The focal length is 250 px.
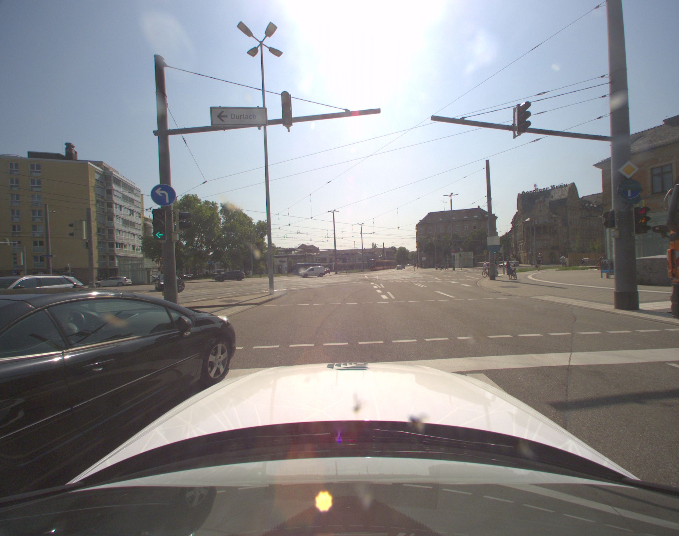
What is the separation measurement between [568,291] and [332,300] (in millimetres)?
11441

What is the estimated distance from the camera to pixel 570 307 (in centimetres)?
877

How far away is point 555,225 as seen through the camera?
261 feet

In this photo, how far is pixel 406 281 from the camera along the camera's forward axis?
2344cm

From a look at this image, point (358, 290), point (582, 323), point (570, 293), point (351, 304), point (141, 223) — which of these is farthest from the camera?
point (141, 223)

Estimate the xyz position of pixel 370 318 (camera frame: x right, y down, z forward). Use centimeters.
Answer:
(77, 153, 750)

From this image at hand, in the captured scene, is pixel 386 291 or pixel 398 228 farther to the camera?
pixel 398 228

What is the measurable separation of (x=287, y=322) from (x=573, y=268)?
34.8 metres

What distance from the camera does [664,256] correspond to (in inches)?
170

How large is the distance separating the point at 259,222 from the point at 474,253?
66.9m

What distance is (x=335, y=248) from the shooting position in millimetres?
55716

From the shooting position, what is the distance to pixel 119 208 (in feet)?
179

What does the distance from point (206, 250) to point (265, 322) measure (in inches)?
2571

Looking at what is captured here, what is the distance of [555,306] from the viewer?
923cm

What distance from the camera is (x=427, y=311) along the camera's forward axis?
8576mm

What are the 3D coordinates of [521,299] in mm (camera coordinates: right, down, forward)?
(7689, 1423, 11014)

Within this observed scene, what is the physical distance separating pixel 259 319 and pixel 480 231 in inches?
3158

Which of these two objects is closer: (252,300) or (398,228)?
(252,300)

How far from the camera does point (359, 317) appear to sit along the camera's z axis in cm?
779

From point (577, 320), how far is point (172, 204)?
11395 millimetres

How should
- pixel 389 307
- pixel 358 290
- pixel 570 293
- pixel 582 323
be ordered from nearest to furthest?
pixel 582 323, pixel 389 307, pixel 570 293, pixel 358 290

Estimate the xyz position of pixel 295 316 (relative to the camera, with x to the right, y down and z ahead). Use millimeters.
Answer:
(-1579, 1605, 8260)

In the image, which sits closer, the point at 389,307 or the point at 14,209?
the point at 389,307
